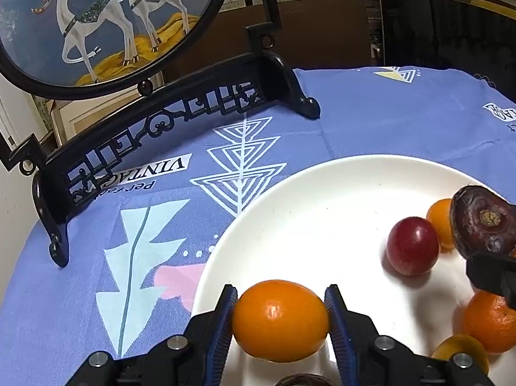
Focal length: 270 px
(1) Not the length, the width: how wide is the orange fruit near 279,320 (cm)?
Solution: About 3.9 cm
